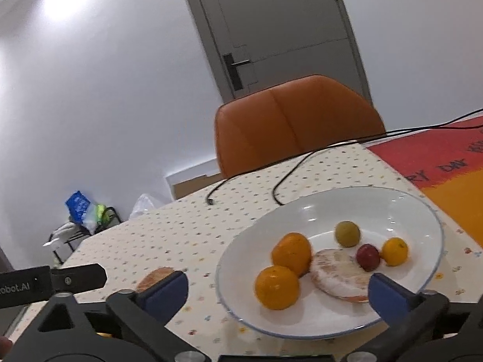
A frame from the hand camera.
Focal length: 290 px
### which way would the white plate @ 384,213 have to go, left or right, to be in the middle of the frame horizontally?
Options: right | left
left

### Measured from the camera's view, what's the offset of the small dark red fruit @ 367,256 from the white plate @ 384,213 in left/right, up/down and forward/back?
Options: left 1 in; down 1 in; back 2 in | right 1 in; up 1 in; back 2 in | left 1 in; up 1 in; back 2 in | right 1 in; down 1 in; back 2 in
left 1 in; down 1 in; back 2 in

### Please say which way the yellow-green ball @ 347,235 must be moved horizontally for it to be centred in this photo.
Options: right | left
left

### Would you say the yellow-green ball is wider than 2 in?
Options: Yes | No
No

